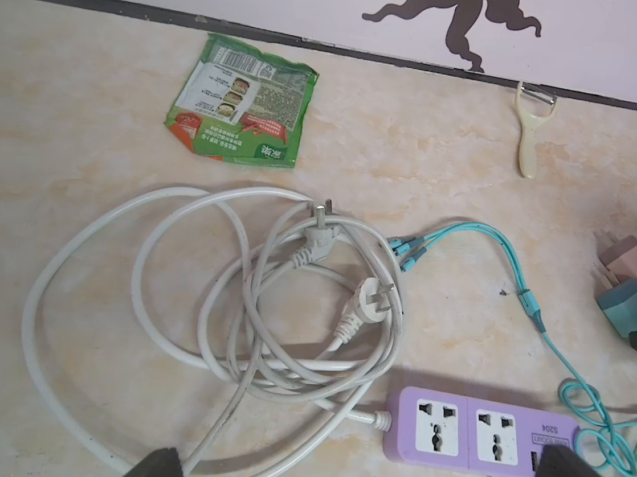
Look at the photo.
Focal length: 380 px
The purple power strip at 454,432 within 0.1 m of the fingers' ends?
no
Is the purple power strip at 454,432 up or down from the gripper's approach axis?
down
